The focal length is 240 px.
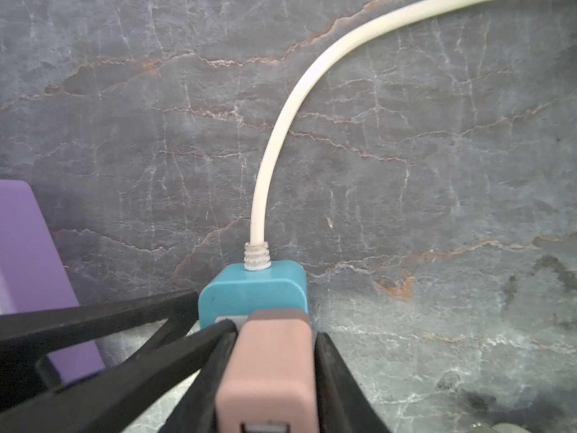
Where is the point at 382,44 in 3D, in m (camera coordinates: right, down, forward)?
(0.048, -0.084, 0.127)

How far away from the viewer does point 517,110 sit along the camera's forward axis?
126mm

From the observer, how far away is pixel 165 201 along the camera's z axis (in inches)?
5.43

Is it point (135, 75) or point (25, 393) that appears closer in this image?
point (25, 393)

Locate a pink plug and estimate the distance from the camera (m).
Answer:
[267,371], 0.066 m

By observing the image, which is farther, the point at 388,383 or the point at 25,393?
the point at 388,383

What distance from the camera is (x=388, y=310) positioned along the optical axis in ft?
0.441

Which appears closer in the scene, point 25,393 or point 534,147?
point 25,393

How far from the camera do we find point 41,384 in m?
0.085

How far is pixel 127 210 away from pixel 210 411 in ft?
0.391

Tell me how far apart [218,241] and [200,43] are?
0.347 ft

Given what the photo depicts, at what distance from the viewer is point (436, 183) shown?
13.0 cm

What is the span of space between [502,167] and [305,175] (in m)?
0.098

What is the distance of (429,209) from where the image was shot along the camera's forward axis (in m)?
0.131

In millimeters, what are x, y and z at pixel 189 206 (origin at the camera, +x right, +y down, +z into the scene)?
(-57, -5, 137)

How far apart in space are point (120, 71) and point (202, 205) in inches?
3.51

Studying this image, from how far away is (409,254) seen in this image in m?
0.132

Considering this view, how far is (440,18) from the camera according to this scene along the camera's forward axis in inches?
4.93
